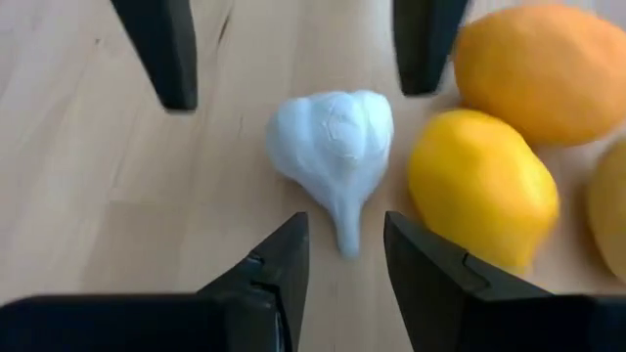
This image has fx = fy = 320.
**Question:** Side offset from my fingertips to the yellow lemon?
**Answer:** Right: 2.1in

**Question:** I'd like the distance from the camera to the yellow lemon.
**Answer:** 4.7in

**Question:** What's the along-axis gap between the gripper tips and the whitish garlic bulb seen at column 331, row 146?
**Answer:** 1.1in

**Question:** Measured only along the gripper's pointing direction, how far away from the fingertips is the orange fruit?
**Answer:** 1.8in

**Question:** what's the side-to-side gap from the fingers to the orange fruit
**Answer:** Right: 3.5in

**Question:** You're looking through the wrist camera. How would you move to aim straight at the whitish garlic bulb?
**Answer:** Left: 0.1in and up: 0.8in

